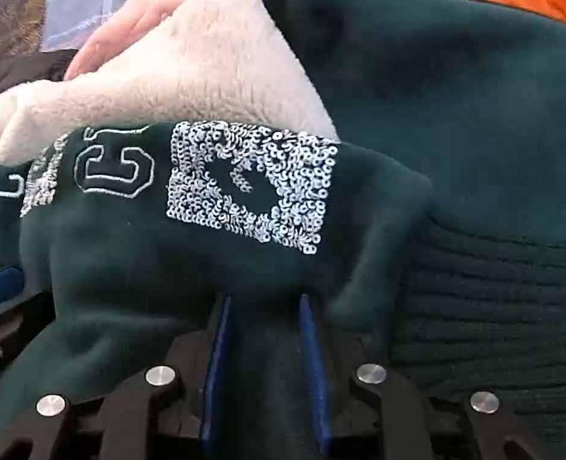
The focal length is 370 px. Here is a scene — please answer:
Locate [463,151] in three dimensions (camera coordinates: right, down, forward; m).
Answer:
(0.060, -0.025, 0.111)

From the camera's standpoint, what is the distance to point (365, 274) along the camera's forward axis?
102 millimetres

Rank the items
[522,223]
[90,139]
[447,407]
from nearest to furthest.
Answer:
[447,407] < [522,223] < [90,139]

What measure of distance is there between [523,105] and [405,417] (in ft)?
0.344

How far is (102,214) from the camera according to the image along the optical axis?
114mm

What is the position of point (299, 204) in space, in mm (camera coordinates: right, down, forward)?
(5, -7, 105)

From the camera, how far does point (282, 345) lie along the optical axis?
10.4 centimetres

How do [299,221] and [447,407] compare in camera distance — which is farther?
[299,221]

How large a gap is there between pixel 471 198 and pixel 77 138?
0.143m

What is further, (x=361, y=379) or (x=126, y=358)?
(x=126, y=358)

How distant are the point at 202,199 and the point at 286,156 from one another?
0.092ft

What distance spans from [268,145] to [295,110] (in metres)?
0.018

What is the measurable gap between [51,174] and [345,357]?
12.8 cm

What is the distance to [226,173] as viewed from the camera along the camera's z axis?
108mm

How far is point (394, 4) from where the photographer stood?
0.373 feet

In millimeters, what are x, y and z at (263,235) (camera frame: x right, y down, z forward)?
(-6, 2, 107)

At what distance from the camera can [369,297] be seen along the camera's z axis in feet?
0.329

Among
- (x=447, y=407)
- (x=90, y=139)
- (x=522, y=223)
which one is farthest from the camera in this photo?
(x=90, y=139)

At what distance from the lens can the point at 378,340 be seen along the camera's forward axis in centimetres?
9.9

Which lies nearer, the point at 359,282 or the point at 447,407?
the point at 447,407

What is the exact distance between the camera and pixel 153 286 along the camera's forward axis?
110 mm

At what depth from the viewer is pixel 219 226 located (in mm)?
109
